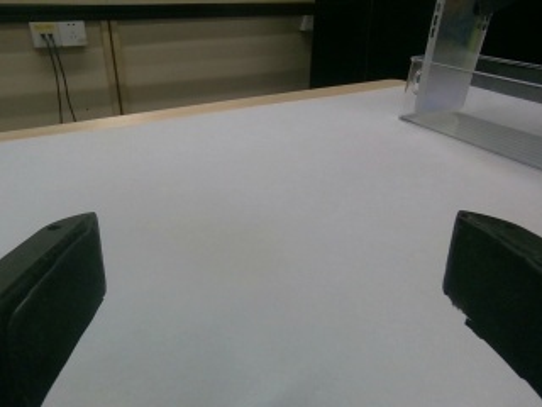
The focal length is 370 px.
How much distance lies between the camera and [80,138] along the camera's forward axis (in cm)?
35.8

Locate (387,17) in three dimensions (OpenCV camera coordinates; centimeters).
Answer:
(41.2, -66.5, 135.5)

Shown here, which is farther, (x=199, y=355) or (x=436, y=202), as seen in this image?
(x=436, y=202)

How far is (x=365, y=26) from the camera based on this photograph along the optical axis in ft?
4.661

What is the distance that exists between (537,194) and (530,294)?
0.311 meters

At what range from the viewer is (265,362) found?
0.171m

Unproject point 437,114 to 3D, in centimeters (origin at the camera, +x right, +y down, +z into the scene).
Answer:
(18.8, -10.1, 43.5)

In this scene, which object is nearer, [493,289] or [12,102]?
[493,289]

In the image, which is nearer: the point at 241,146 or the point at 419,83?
the point at 241,146

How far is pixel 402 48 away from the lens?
134.3 cm

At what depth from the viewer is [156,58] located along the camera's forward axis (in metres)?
1.446

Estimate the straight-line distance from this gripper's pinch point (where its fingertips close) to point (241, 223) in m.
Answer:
0.150

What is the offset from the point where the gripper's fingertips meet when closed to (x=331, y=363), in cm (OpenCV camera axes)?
(2.8, 6.7, 6.0)

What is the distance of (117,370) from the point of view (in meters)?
0.159

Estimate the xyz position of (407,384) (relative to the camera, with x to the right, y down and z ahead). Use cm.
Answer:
(6.0, 8.0, 16.9)

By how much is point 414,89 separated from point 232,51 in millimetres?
1350

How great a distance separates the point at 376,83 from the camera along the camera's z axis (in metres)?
0.716

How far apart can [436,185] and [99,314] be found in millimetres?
285

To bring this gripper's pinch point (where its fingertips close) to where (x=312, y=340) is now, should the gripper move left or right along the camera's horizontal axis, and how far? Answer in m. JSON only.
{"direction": "right", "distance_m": 0.021}

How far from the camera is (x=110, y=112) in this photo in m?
1.431

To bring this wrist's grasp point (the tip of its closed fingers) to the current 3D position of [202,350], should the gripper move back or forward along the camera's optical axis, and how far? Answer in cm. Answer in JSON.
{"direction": "forward", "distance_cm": 5.9}

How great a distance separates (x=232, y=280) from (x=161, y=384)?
7.1 cm

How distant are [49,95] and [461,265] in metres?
1.483

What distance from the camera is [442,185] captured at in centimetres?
33.3

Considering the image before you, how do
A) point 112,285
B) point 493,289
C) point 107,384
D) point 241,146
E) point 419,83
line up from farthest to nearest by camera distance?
point 419,83, point 241,146, point 112,285, point 107,384, point 493,289

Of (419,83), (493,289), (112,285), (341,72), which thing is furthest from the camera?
(341,72)

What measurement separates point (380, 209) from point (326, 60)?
4.289 ft
